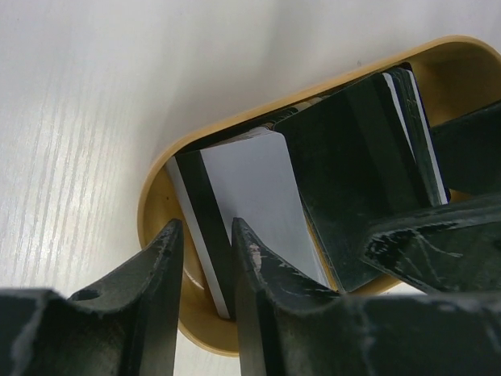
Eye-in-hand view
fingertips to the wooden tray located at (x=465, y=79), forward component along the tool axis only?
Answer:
7.2 cm forward.
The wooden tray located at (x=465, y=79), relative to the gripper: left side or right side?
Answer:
Easy: right.
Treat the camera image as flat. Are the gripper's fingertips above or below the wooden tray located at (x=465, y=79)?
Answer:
The gripper's fingertips appear below the wooden tray located at (x=465, y=79) in the camera image.
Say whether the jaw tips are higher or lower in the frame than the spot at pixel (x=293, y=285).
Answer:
In the frame, the jaw tips appear higher than the spot at pixel (x=293, y=285).
